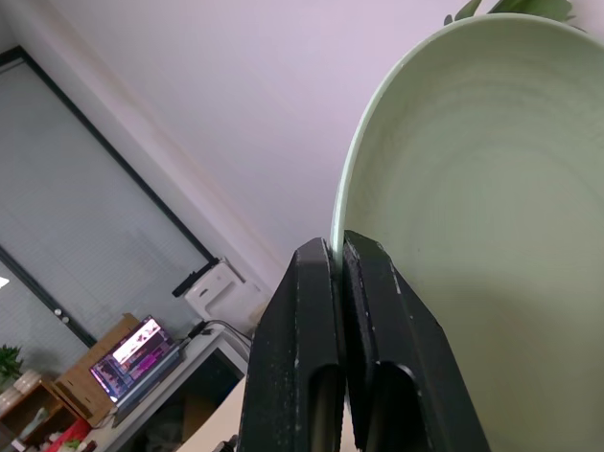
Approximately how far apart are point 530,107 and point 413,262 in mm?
86

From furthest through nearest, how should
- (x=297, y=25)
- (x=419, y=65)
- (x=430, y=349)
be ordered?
(x=297, y=25) > (x=419, y=65) > (x=430, y=349)

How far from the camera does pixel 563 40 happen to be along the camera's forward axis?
0.14 meters

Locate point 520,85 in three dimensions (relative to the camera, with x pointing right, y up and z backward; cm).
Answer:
(8.5, 5.5, -14.6)

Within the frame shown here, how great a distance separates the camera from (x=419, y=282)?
0.12 m

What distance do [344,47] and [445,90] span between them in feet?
2.45

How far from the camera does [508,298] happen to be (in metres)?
0.13

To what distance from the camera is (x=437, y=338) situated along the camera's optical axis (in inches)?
2.53

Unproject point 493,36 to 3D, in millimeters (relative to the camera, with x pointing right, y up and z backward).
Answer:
(67, 66, -131)

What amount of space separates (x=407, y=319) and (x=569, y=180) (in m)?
0.13

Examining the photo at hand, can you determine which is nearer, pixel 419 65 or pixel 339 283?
pixel 339 283

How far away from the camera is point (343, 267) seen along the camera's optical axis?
8.4 cm

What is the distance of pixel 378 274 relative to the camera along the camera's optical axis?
0.07 m

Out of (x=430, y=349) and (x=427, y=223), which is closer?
(x=430, y=349)

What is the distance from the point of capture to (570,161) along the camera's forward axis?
0.511 ft

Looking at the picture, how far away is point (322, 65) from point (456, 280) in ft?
2.69

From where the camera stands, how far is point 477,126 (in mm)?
141

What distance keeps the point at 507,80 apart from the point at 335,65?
0.75 m

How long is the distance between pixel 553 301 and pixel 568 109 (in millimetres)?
79

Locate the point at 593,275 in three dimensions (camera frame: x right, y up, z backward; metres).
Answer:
(0.110, -0.019, -0.142)

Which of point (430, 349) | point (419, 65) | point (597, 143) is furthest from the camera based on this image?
point (597, 143)

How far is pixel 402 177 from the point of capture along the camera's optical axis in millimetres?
122

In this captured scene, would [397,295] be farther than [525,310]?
No
